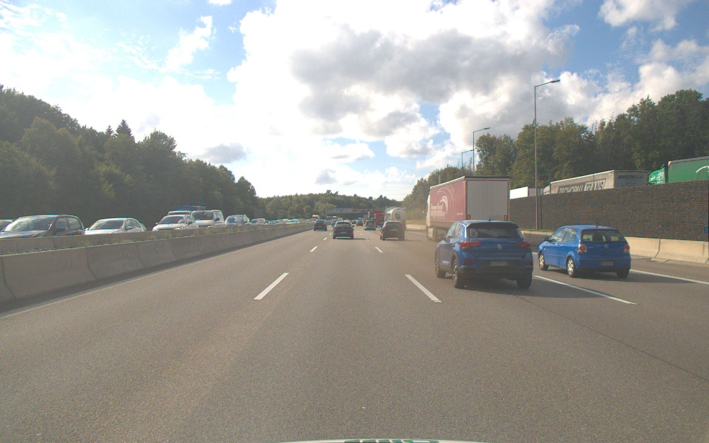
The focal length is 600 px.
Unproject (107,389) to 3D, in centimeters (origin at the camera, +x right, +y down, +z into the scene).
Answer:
(-231, 149, 543)

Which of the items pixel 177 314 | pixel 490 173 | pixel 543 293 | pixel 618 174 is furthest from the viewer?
pixel 618 174

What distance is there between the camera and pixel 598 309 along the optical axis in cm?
1033

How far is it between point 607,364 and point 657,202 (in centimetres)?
2927

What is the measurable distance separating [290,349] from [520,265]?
6.60 meters

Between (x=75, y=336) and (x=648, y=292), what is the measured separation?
37.2 ft

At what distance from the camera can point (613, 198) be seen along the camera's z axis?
37.7 meters

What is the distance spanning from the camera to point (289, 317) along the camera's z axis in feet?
30.8

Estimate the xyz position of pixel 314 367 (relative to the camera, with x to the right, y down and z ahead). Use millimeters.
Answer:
(-480, 1503, 6295)

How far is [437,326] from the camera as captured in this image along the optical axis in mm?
8649

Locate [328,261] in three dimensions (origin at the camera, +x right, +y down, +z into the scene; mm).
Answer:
(-1202, 1553, 22251)

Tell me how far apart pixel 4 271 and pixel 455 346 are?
327 inches

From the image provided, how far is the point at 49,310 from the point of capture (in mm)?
9966

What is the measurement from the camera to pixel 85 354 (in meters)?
6.75

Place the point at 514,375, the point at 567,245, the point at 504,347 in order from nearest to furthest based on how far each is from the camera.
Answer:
the point at 514,375
the point at 504,347
the point at 567,245

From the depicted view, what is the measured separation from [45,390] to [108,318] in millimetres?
4066

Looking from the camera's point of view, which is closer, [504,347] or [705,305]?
[504,347]

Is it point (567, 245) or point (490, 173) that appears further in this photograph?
point (490, 173)

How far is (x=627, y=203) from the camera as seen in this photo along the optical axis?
3578cm

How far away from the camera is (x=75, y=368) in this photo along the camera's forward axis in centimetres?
610

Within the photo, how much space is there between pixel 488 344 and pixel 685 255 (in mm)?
18794

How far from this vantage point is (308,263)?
21038mm

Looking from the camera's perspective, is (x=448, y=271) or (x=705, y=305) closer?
(x=705, y=305)
